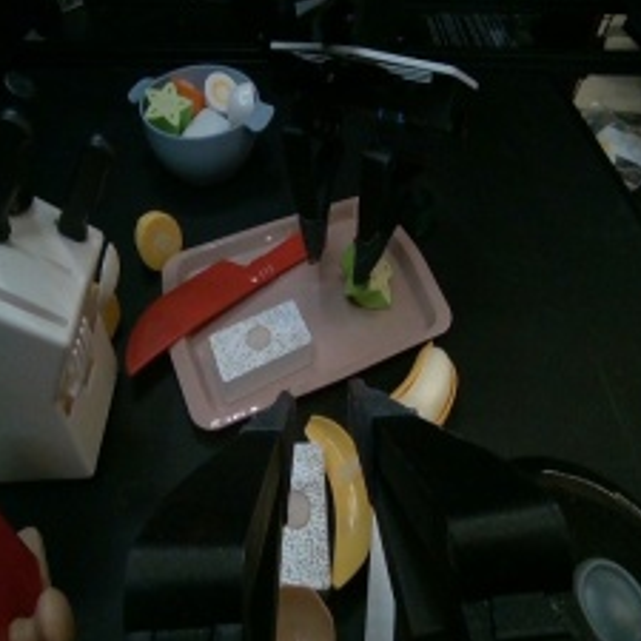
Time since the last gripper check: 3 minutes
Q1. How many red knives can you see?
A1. There is one red knife.

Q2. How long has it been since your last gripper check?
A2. It has been 3 minutes since my last gripper check.

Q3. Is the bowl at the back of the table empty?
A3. No, the bowl has several items in it.

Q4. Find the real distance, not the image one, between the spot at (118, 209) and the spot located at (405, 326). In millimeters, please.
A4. ~322 mm

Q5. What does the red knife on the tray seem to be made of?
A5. Plastic

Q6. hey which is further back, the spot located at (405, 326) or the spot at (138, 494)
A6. the spot located at (405, 326)

